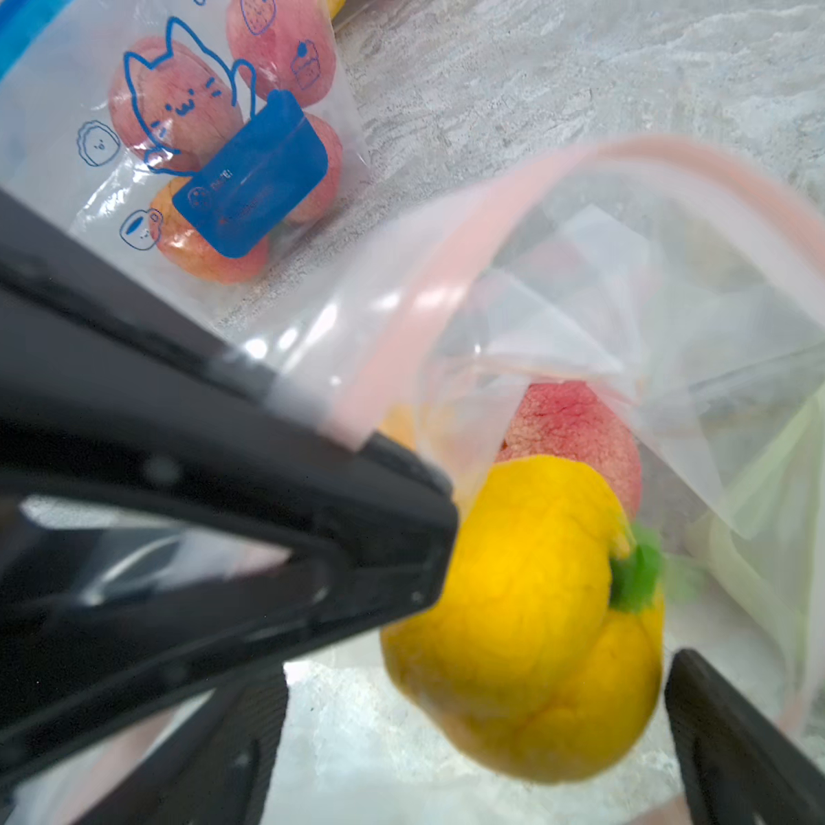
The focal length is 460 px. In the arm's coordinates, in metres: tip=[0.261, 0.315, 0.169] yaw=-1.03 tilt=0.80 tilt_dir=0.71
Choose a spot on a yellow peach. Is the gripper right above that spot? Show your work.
Yellow peach: at (521, 613)
Spot straight below the gripper: (483, 676)
Gap right in the picture ≈ 0.009 m
Gap up in the picture ≈ 0.012 m
Picture right, in the arm's axes = (cos(yaw), sin(yaw)) = (cos(-1.03), sin(-1.03)) = (0.515, -0.857)
Picture up, in the arm's axes = (-sin(yaw), cos(yaw)) = (0.857, 0.515)
Move = gap right · picture right + gap up · picture up = 0.009 · (0.515, -0.857) + 0.012 · (0.857, 0.515) = (0.015, -0.002) m
Goal = tip + move = (0.261, 0.315) + (0.015, -0.002) = (0.276, 0.313) m
Length of the move = √(0.015² + (-0.002)²) = 0.015 m
Lined up (within 0.02 m)? 0.015 < 0.02, so yes
